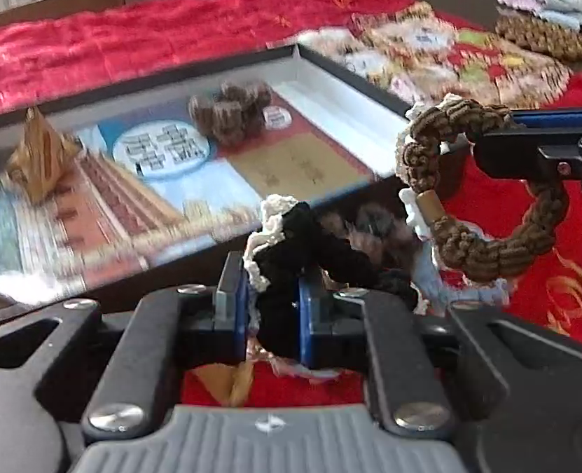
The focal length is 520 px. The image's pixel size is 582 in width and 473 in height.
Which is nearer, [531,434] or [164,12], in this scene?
[531,434]

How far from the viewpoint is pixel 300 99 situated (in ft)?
1.45

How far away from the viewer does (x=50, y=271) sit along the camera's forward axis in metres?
0.28

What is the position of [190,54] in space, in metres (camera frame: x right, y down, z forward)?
(-0.109, -0.195, 0.532)

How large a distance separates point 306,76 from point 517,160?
1.027 feet

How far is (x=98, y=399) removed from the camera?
68 mm

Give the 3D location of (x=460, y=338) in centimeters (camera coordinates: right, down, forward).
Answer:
(3.1, 1.9, 9.1)

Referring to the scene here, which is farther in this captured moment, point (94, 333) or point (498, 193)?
point (498, 193)

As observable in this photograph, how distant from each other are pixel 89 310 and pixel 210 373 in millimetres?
146

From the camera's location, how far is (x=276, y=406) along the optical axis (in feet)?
0.76

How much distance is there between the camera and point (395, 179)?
0.30 meters

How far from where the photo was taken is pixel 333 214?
281mm

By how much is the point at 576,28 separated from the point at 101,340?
832 millimetres

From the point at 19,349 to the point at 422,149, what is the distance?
0.529 ft

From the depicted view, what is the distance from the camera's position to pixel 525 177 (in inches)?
7.22

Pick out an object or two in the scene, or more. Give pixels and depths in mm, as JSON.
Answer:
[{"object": "black scrunchie", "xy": [299, 249], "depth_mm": 141}]

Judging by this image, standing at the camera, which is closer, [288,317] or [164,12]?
[288,317]

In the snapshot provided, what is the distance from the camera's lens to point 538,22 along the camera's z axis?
0.70 metres
